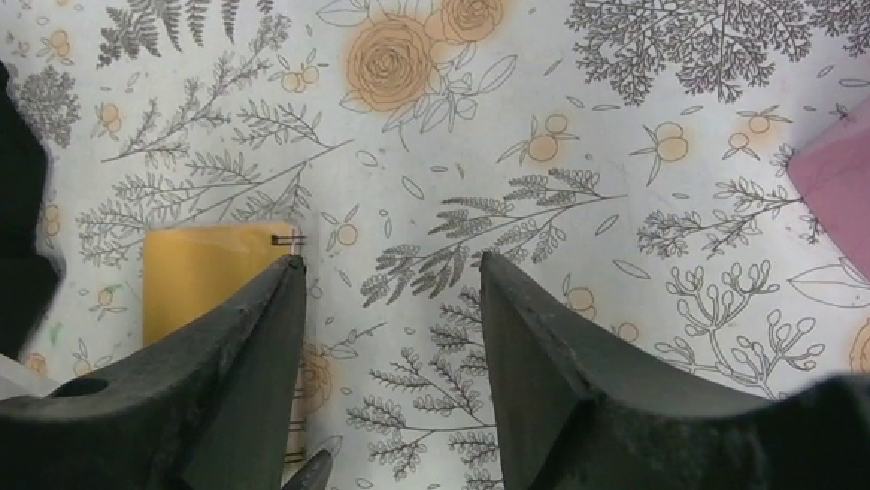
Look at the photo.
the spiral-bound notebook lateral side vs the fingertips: left
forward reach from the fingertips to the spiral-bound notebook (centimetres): 7.9
